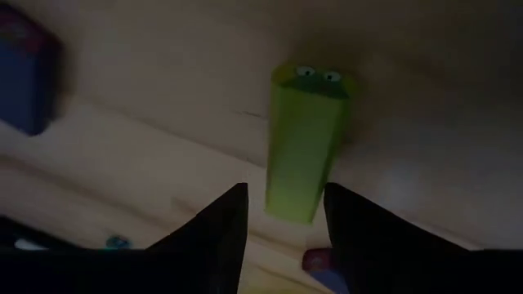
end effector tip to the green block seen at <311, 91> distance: 0.048 metres.
